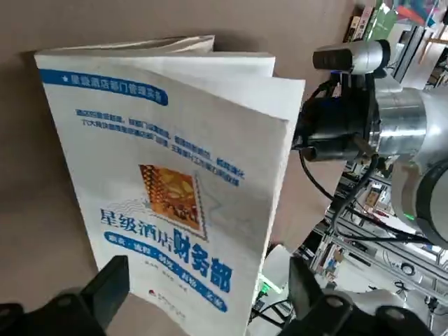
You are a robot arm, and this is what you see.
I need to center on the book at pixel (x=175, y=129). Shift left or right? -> Left, as far as I can tell.
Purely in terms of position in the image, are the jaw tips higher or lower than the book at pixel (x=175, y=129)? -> The jaw tips are lower in the image.
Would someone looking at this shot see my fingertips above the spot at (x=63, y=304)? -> Yes.
